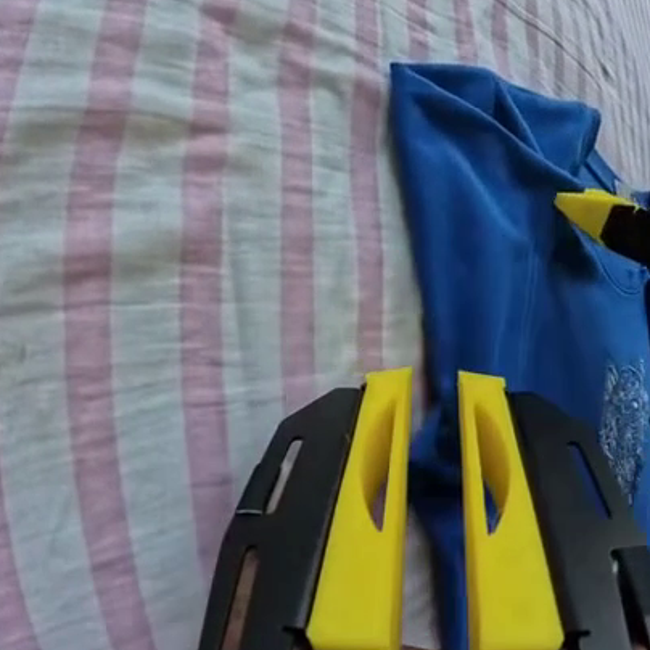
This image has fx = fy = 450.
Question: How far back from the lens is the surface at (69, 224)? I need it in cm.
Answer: The surface at (69, 224) sits about 24.4 cm away.

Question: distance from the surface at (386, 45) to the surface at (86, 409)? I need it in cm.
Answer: The distance is about 39.7 cm.

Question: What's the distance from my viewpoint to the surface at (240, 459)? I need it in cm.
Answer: The surface at (240, 459) sits about 29.7 cm away.

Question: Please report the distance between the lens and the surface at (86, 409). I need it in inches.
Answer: The camera is 9.7 in from the surface at (86, 409).

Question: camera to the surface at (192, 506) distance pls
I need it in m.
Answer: Close to 0.274 m.

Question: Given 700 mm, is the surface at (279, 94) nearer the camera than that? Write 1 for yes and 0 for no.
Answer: 1

